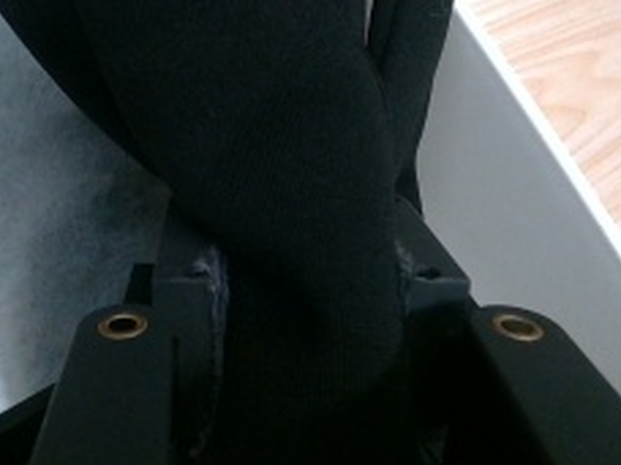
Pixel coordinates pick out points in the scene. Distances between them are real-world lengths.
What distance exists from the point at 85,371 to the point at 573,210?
0.130 m

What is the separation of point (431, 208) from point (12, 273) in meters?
0.142

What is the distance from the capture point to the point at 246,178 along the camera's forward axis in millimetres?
85

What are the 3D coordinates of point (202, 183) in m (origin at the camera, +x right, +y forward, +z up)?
(-0.016, 0.087, 0.007)

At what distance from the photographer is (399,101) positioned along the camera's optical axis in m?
0.113

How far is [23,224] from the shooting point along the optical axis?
19.4 centimetres

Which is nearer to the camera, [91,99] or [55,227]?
[91,99]

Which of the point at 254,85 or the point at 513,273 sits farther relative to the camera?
the point at 513,273

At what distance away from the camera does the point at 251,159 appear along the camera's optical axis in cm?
8.5

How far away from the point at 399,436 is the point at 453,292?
2.0 centimetres

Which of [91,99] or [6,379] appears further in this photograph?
[6,379]

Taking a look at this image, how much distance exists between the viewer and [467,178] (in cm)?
18.2

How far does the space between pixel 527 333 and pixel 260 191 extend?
39 millimetres

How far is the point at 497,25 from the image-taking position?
284 millimetres

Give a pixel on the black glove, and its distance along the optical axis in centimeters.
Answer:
(254, 101), 8.5 centimeters

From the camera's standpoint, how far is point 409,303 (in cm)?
8.2

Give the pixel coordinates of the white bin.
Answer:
(540, 208)

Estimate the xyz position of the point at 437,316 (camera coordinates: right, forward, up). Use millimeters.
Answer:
(16, 82, -11)

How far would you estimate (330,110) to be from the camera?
8.5 cm
